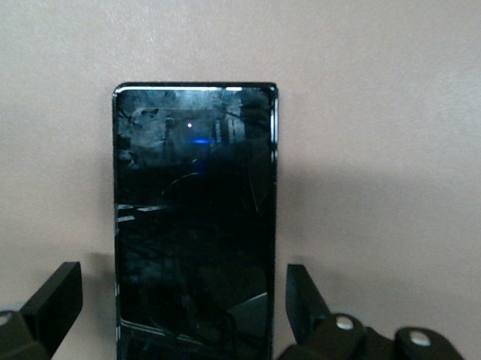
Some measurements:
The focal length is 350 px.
The slim black phone: offset from the fingertips, in the hand frame?
4 mm right, then 25 mm up, then 7 mm back

